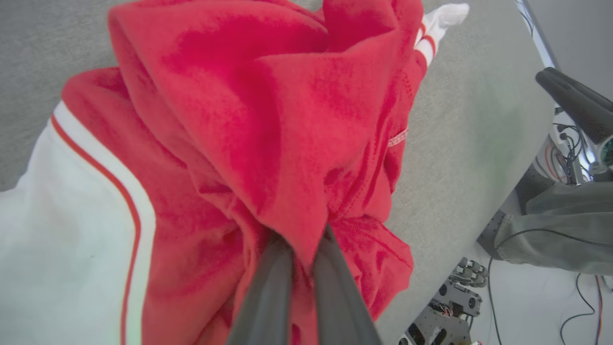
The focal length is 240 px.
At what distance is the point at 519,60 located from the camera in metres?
0.347

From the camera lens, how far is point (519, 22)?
0.372 meters

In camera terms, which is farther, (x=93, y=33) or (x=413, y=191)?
(x=413, y=191)

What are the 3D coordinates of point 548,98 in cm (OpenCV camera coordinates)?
(41.6, -11.2, 38.0)

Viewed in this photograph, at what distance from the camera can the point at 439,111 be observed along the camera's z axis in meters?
0.245

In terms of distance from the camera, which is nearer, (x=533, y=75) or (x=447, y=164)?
(x=447, y=164)

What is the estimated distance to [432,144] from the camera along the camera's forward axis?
236mm

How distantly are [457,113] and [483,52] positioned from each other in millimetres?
121

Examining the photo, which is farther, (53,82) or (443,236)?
(443,236)

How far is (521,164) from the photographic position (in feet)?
1.057

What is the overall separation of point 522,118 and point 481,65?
117 millimetres

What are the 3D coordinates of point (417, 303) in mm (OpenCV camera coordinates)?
(108, 133, 220)

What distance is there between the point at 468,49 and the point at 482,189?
0.568 feet

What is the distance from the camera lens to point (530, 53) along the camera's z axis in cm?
37.1

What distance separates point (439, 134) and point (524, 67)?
26.1 centimetres

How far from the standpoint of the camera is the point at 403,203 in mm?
214

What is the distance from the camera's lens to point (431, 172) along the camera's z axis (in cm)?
23.3
